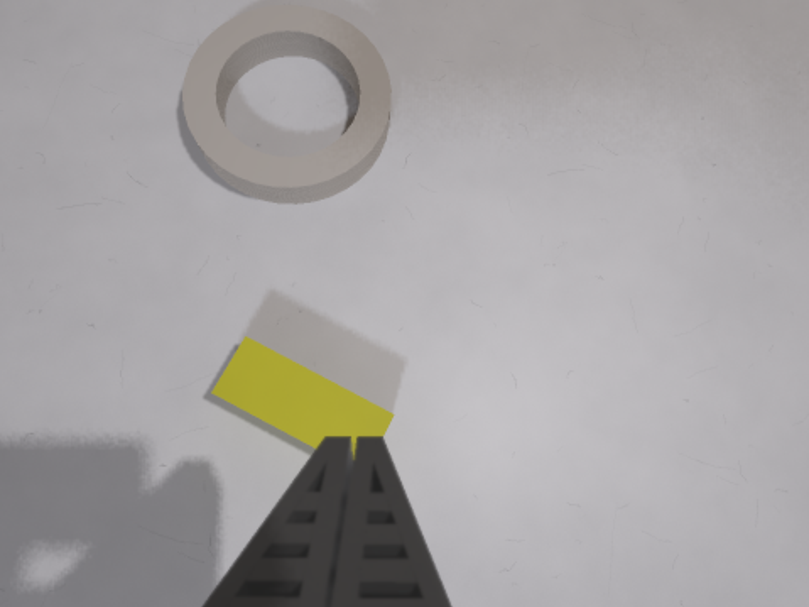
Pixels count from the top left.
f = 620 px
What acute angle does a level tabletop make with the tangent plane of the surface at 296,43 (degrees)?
About 90°

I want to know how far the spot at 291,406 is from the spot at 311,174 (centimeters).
About 12cm

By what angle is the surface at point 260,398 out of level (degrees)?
About 0°

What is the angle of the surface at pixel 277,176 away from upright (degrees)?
About 89°

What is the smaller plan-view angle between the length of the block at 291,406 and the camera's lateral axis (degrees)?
About 27°

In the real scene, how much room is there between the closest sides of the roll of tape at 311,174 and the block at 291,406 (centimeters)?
About 8cm

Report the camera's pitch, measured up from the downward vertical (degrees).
About 12°

